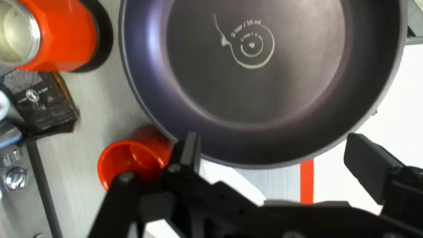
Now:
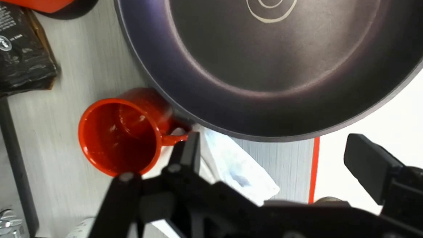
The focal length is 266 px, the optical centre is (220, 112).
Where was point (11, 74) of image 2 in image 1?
[38, 119]
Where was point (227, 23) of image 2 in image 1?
[217, 70]
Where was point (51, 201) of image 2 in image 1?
[74, 225]
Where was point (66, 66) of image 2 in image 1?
[84, 111]
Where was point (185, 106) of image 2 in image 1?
hidden
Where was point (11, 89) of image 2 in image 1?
[40, 132]
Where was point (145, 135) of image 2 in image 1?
[153, 165]
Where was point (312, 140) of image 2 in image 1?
[299, 165]
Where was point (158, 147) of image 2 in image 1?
hidden
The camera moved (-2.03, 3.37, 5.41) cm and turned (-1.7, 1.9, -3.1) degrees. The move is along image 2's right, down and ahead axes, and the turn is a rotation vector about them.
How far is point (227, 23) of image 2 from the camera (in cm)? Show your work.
In image 1: (217, 70)
Lens distortion: small
Corrected for the turn = (217, 70) rotated by (1.7, -1.9, 3.1) degrees = (211, 61)
Parallax in y = 61 - 23 = 38 px
Pixels from centre = 61 - 112 = -51 px
Depth = (focal length * move down - pixels from centre * move ahead) / parallax = (266 * 3.37 - (-51) * 5.41) / 38 = (896.42 - (-275.91)) / 38 = 1172.33 / 38 = 30.9 cm
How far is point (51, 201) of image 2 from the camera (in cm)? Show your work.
In image 1: (74, 225)
Lens distortion: small
Corrected for the turn = (74, 225) rotated by (1.7, -1.9, 3.1) degrees = (58, 210)
Parallax in y = 210 - 201 = 9 px, too small to triangulate
Estimated depth ~ 41.9 cm
